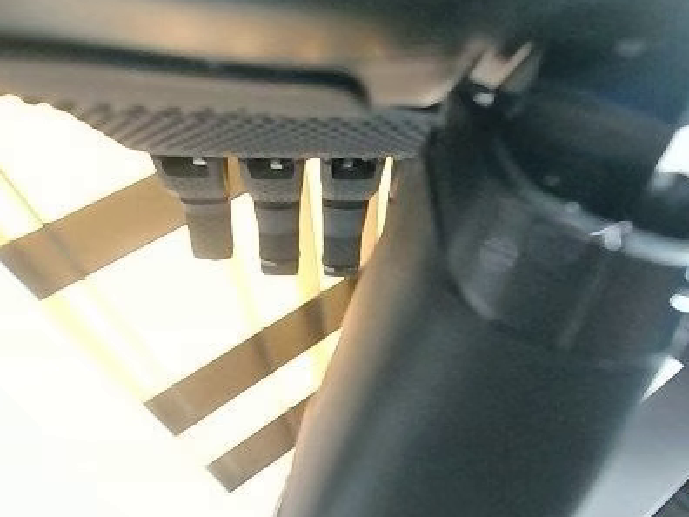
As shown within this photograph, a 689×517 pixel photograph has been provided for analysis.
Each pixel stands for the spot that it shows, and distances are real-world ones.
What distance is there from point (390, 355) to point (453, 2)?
0.036m

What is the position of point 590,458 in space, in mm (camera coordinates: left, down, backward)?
(-28, 23, -58)

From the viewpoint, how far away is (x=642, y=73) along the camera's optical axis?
5.3 cm

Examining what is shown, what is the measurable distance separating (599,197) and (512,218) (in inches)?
0.45

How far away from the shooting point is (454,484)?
6.2 cm

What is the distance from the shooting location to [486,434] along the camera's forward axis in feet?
0.193

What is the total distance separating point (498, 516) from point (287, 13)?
60 millimetres

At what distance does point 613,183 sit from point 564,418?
2.5cm

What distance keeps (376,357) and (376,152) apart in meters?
0.029

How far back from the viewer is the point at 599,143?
0.055 metres

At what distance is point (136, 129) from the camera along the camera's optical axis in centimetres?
7.4

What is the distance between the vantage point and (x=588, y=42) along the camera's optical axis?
52 millimetres

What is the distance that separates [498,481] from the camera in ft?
0.200

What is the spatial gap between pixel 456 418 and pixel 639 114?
0.037 metres

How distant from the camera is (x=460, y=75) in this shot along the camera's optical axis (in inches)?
2.16

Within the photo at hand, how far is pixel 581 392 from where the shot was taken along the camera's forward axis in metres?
0.056

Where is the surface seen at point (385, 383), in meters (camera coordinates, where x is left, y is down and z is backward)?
(-0.005, 0.015, -0.061)

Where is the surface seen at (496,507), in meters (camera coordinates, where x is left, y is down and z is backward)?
(-0.019, 0.031, -0.062)
